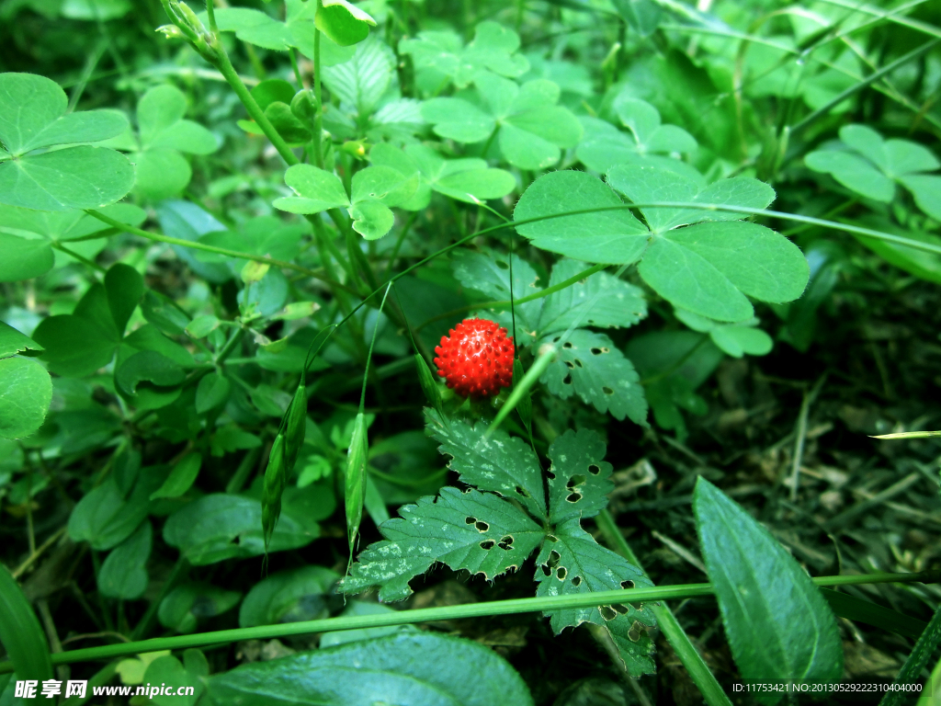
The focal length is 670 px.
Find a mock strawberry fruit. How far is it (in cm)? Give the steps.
Position in the image: (475, 358)
Endpoints: (463, 320), (489, 396)
Size in the image = √((489 − 463)² + (396 − 320)²) = 80 px
Physical size ≈ 1.2 cm
Distance from the camera = focal length × physical size ÷ size in the image = 670 × 1.2 ÷ 80 = 10.1 cm
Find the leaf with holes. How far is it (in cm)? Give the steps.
Position in the image: (446, 540)
Endpoints: (343, 582), (531, 519)
Size in the image = √((531 − 343)² + (582 − 519)²) = 198 px
Physical size ≈ 2.7 cm
Distance from the camera = focal length × physical size ÷ size in the image = 670 × 2.7 ÷ 198 = 9.1 cm
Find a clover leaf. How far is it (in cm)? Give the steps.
Position in the image: (669, 237)
Endpoints: (522, 195), (808, 274)
Size in the image = √((808 − 522)² + (274 − 195)²) = 297 px
Physical size ≈ 4.2 cm
Distance from the camera = focal length × physical size ÷ size in the image = 670 × 4.2 ÷ 297 = 9.5 cm
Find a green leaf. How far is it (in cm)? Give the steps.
Position in the image: (765, 597)
Endpoints: (697, 483), (815, 682)
Size in the image = √((815 − 697)² + (682 − 483)²) = 231 px
Physical size ≈ 2.8 cm
Distance from the camera = focal length × physical size ÷ size in the image = 670 × 2.8 ÷ 231 = 8.1 cm
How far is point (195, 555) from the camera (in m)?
0.111
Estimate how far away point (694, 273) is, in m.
0.091
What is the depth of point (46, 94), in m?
0.103
